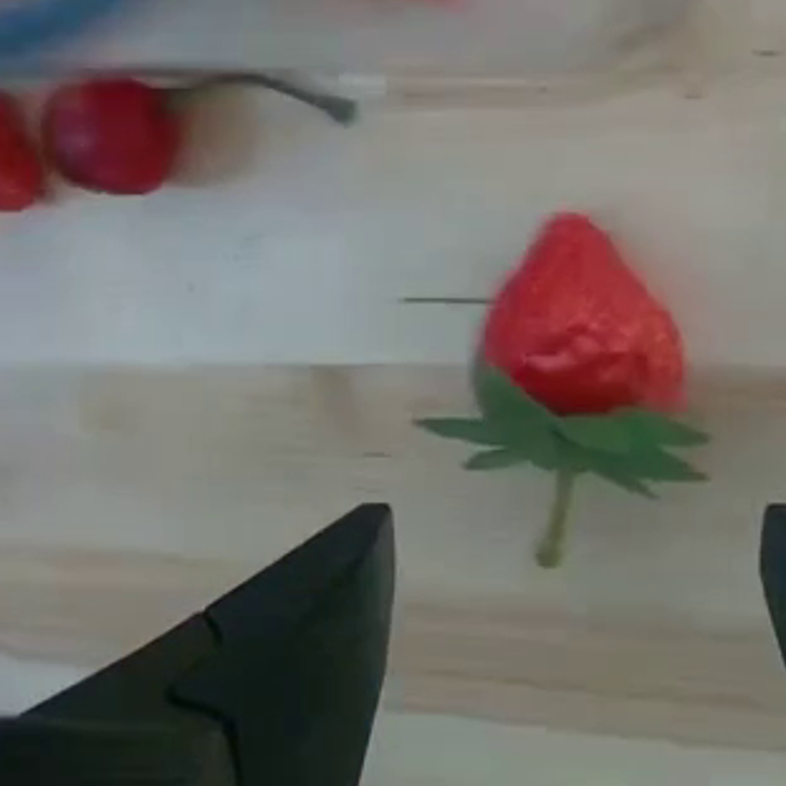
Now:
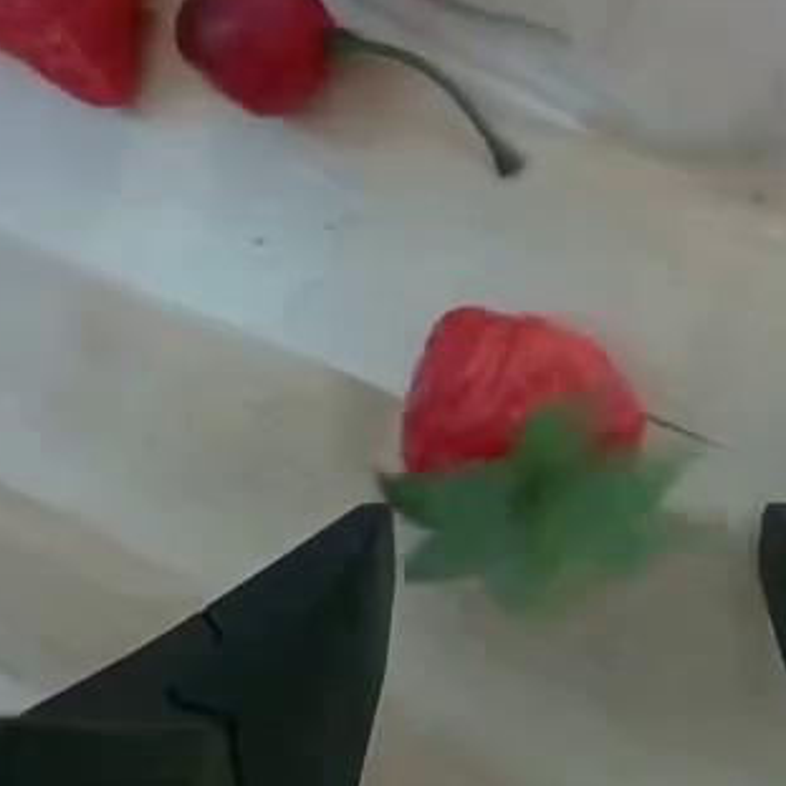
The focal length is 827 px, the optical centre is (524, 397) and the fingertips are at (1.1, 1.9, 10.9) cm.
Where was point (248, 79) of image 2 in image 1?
[118, 175]
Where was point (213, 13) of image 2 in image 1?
[68, 137]
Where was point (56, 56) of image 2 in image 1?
out of view
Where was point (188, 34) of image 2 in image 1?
[56, 155]
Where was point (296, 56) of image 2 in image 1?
[145, 143]
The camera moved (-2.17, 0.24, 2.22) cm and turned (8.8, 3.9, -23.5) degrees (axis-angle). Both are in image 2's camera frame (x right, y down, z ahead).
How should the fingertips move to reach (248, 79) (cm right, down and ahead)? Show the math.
In image 1: (118, 175)
Lens distortion: small
Corrected for the turn = (118, 175) rotated by (-8.8, -3.9, 23.5) degrees = (164, 147)
Parallax in x = 164 - 248 = -84 px
Pixels from centre = 164 - 524 = -360 px
Depth = (focal length · move right - pixels from centre · move ahead) / parallax = (827 · (-2.17) - (-360) · 2.22) / (-84) = (-1794.59 - (-799.2)) / (-84) = -995.39 / (-84) = 11.8 cm
Right of the camera = (x - centre x) · depth / focal length = (248 - 524) · 11.8 / 827 = -3.9 cm
Down from the camera = (y - centre y) · depth / focal length = (79 - 397) · 11.8 / 827 = -4.5 cm
From the fingertips = (right, down, depth) - fingertips = (-3.9, -4.5, 11.8) - (1.1, 1.9, 10.9) = (-5.0, -6.4, 0.9) cm
Would closing now pinch that exact spot? no
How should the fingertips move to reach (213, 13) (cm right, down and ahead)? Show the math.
In image 1: (68, 137)
Lens distortion: small
Corrected for the turn = (68, 137) rotated by (-8.8, -3.9, 23.5) degrees = (135, 95)
Parallax in y = 95 - 13 = 82 px
Pixels from centre = 95 - 397 = -302 px
Depth = (focal length · move down - pixels from centre · move ahead) / parallax = (827 · 0.24 - (-302) · 2.22) / 82 = (198.48 - (-670.44)) / 82 = 868.92 / 82 = 10.6 cm
Right of the camera = (x - centre x) · depth / focal length = (213 - 524) · 10.6 / 827 = -4.0 cm
Down from the camera = (y - centre y) · depth / focal length = (13 - 397) · 10.6 / 827 = -4.9 cm
From the fingertips = (right, down, depth) - fingertips = (-4.0, -4.9, 10.6) - (1.1, 1.9, 10.9) = (-5.1, -6.8, -0.3) cm
Would closing now pinch that exact spot? no
